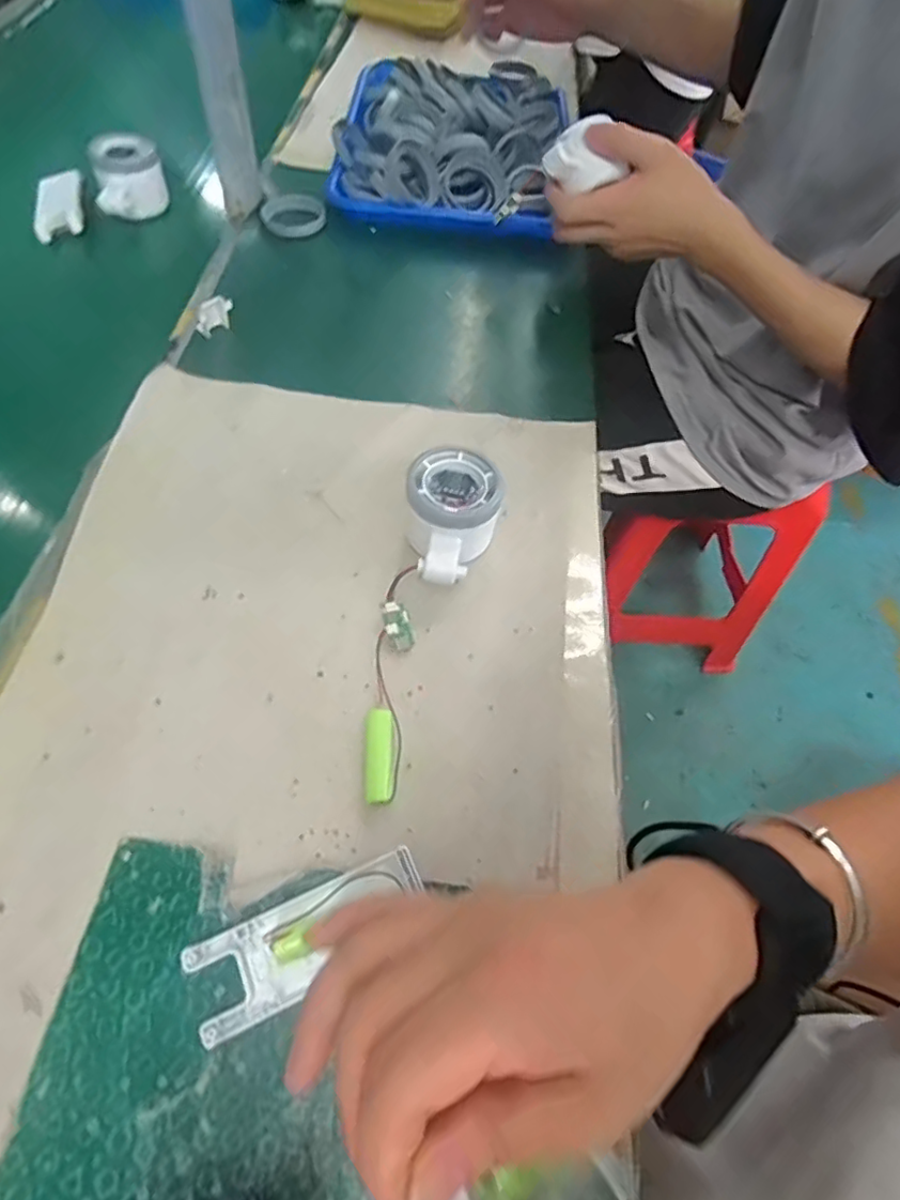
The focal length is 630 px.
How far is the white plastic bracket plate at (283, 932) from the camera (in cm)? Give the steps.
Edges: (182, 972), (414, 862)
Real size ≈ 11.5 cm
Apparent size = sqrt((414 - 182)^2 + (972 - 862)^2) = 257 px
Depth = focal length * real size / apparent size = 630 * 11.5 / 257 = 28.2 cm
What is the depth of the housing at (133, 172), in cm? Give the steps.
Edges: (129, 132), (130, 221)
Real size ≈ 8.5 cm
Apparent size = sqrt((130 - 129)^2 + (221 - 132)^2) = 89 px
Depth = focal length * real size / apparent size = 630 * 8.5 / 89 = 60.2 cm
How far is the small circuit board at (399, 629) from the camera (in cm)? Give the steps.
Edges: (390, 601), (404, 652)
Real size ≈ 3.1 cm
Apparent size = sqrt((404 - 390)^2 + (652 - 601)^2) = 53 px
Depth = focal length * real size / apparent size = 630 * 3.1 / 53 = 36.8 cm
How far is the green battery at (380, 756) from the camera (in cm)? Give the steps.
Edges: (380, 706), (380, 805)
Real size ≈ 5.2 cm
Apparent size = 805 - 706 = 99 px
Depth = focal length * real size / apparent size = 630 * 5.2 / 99 = 33.1 cm
